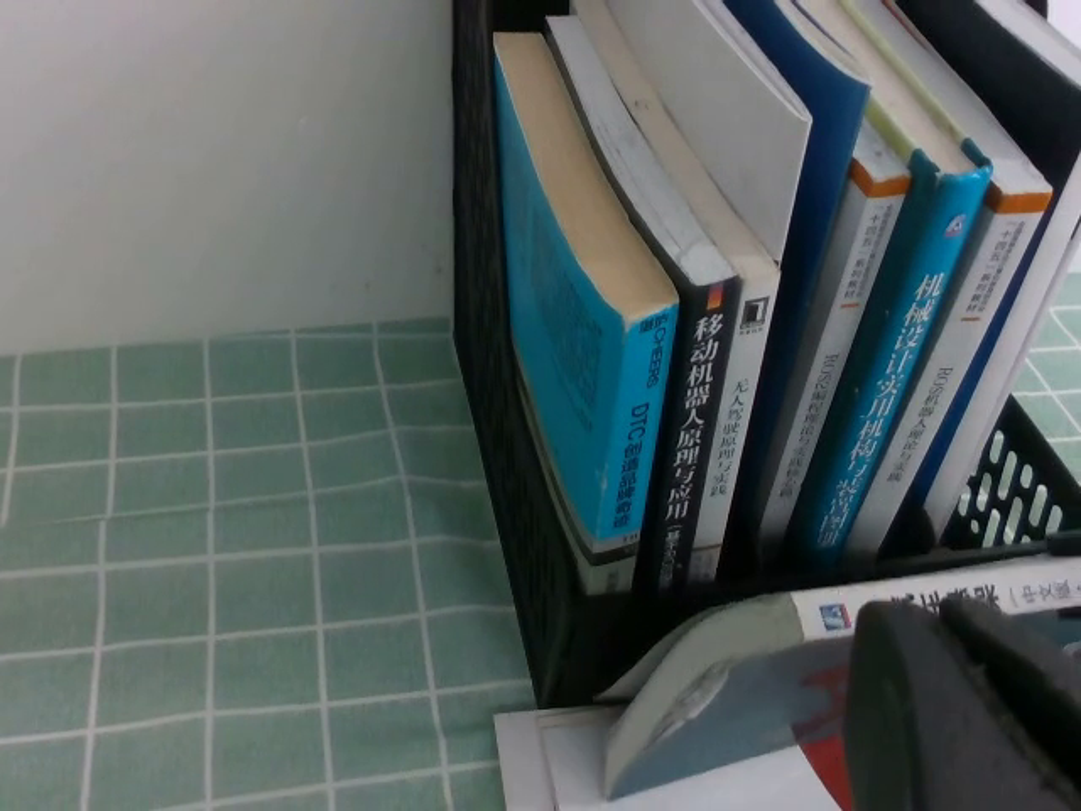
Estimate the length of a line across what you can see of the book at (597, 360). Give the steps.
Actual size: about 17.1 cm
Opposite edges: (575, 112), (616, 558)
Apparent size = sqrt((616 - 575)^2 + (558 - 112)^2) = 448 px
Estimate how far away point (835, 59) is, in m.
0.33
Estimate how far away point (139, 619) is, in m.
0.49
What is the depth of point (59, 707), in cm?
45.4
